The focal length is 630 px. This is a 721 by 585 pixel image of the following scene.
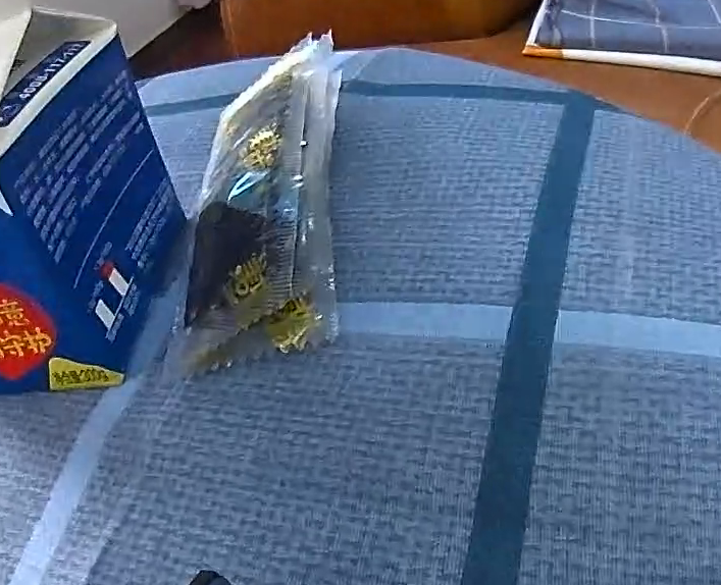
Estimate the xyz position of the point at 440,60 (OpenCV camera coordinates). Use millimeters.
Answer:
(27, -91, 233)

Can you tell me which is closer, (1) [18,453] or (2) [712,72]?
(1) [18,453]

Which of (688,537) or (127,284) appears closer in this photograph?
(688,537)

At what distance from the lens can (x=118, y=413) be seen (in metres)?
0.152

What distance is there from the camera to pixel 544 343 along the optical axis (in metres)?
0.135

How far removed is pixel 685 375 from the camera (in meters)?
0.120

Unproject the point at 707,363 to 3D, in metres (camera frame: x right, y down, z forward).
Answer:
(0.074, 0.014, 0.121)

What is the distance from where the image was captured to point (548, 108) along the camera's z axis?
19.8 cm

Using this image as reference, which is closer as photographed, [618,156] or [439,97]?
[618,156]

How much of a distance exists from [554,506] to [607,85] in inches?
26.85

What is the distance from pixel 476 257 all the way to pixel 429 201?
0.089 feet

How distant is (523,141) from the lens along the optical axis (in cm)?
18.7

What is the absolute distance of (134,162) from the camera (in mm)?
174

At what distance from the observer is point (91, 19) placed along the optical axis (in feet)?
0.490

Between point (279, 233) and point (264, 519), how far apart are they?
7.1cm

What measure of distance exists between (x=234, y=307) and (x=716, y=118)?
639mm

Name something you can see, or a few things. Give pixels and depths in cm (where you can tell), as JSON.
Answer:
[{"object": "blue milk carton", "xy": [8, 208], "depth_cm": 12.3}, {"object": "clear snack packet", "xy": [268, 228]}]

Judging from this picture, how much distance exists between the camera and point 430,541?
0.361 feet
